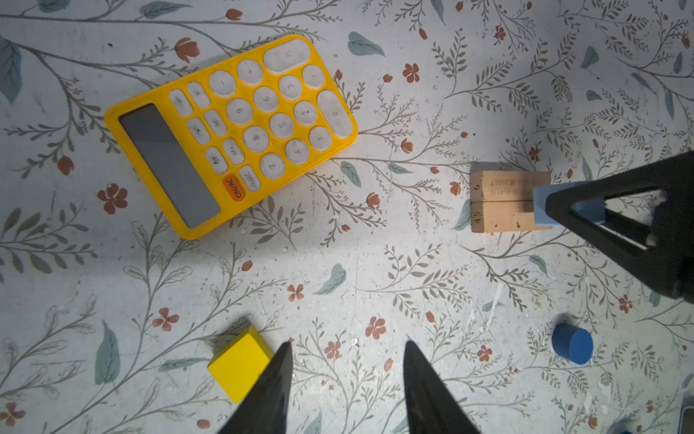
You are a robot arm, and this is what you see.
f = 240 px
> Give the depth of the yellow calculator at (222,134) relative to the camera. (Unit: mm)
Roughly 157 millimeters from the viewpoint.
> Work out how long the yellow calculator at (222,134) is. (Unit: mm)
That's around 140 millimeters.
> How far is the yellow calculator at (222,134) located from the yellow cube at (237,365)? (Unit: mm)
Roughly 138 millimeters in a straight line.
> what depth is the blue cylinder at (572,339) at
(Unit: mm)
Roughly 219 millimeters from the viewpoint.
